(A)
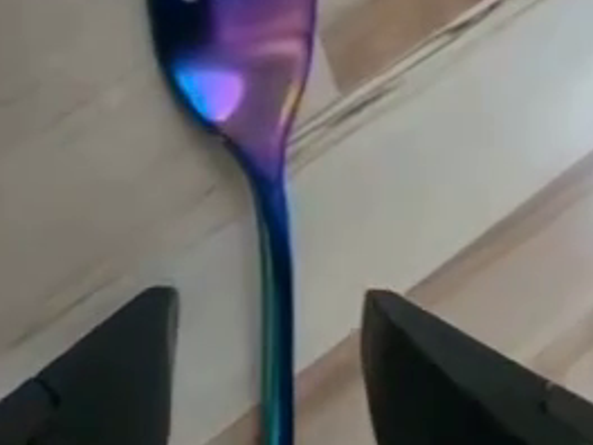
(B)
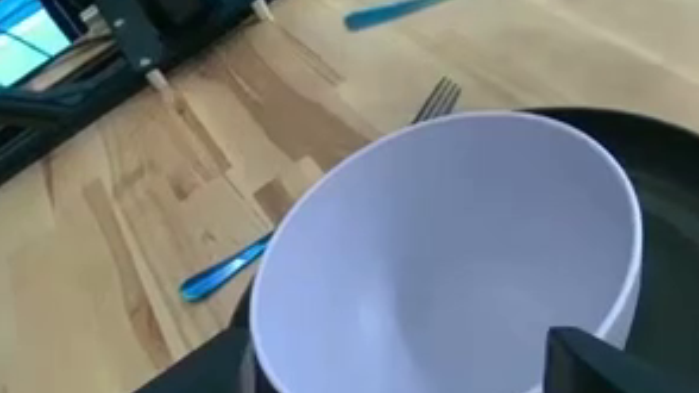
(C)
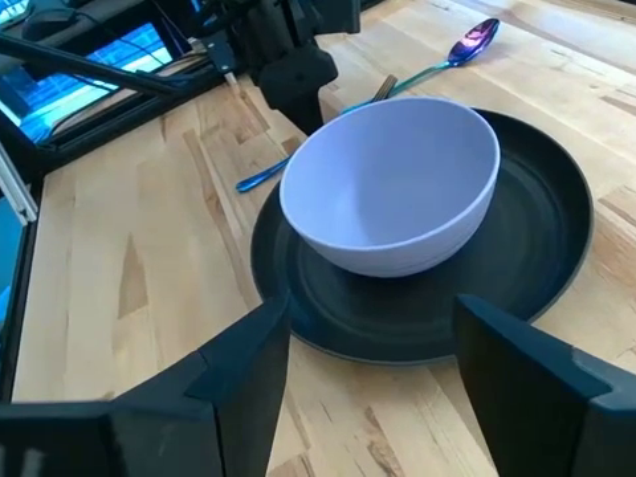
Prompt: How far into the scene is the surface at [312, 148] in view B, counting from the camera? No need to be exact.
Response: 52cm

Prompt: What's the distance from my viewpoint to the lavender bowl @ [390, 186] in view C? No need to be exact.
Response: 36cm

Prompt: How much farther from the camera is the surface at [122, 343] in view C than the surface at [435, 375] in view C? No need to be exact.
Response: 11cm

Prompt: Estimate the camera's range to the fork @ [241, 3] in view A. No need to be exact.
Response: 9cm

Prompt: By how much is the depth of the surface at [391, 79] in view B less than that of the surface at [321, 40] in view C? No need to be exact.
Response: 12cm

